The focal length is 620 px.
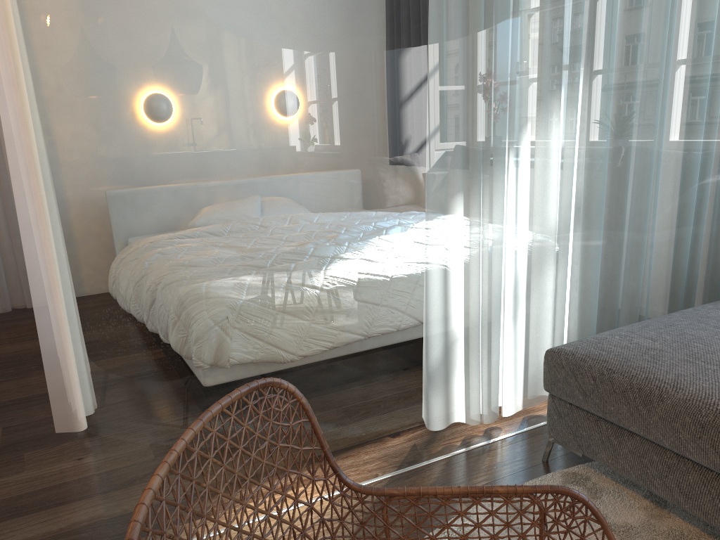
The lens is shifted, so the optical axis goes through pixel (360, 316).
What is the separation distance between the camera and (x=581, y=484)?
1.90m

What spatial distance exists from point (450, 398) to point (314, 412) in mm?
491

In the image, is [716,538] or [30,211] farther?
[30,211]

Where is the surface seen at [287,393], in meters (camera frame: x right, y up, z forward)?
(-0.13, -0.13, 1.08)

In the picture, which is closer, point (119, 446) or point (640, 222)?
point (119, 446)

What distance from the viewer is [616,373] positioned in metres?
1.72

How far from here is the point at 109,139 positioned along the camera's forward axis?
1404mm

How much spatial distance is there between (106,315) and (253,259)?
39cm

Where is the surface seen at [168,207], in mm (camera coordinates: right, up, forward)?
(-462, 264, 1499)

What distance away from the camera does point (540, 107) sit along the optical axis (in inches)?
76.5

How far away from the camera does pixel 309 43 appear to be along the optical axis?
5.12 feet

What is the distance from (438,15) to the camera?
67.2 inches

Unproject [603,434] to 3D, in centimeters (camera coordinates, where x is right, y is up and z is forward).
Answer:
(70, -34, 179)

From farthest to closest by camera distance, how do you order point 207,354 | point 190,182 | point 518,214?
point 518,214
point 207,354
point 190,182

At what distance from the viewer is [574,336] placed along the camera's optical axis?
2.26 metres

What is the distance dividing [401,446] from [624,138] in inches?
51.2

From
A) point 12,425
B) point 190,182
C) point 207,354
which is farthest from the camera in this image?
point 12,425

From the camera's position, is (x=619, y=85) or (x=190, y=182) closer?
(x=190, y=182)

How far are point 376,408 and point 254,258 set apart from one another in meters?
0.62

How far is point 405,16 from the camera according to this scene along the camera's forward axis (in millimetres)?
1662

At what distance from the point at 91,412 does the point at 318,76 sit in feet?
3.34

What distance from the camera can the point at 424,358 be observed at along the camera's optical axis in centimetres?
197

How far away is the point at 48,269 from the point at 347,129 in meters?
1.20
